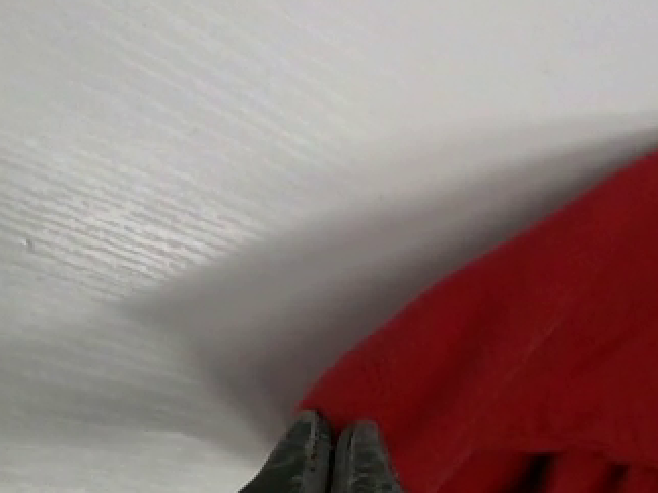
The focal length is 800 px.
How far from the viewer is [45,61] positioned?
0.18 m

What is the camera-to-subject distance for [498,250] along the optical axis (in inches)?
9.95

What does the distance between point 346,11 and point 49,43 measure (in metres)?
0.08

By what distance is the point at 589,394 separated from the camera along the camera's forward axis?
29.3 cm

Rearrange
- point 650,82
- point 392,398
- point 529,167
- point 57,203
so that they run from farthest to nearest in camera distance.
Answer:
point 650,82, point 529,167, point 392,398, point 57,203

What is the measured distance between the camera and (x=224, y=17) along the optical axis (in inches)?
8.14

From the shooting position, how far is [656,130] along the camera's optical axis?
32.7 cm

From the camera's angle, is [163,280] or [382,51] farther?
[382,51]

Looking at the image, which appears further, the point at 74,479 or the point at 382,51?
the point at 382,51

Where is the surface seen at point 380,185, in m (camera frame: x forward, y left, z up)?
(0.240, -0.016, 0.018)

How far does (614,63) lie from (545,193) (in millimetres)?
62

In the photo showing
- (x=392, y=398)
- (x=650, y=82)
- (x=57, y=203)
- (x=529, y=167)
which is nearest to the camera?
(x=57, y=203)

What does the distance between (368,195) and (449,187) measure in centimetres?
3.4

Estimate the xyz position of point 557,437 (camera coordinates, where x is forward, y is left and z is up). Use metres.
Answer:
(0.281, -0.084, -0.070)

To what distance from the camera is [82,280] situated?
188 mm

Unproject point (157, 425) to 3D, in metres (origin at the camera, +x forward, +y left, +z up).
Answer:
(0.200, 0.043, -0.045)

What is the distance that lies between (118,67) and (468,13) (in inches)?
4.65

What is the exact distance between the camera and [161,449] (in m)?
0.20

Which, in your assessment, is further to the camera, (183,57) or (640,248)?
(640,248)

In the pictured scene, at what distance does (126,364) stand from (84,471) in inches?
1.09

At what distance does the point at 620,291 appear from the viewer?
30.5 centimetres

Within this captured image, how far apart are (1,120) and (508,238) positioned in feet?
0.55

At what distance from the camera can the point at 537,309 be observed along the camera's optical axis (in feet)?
0.85
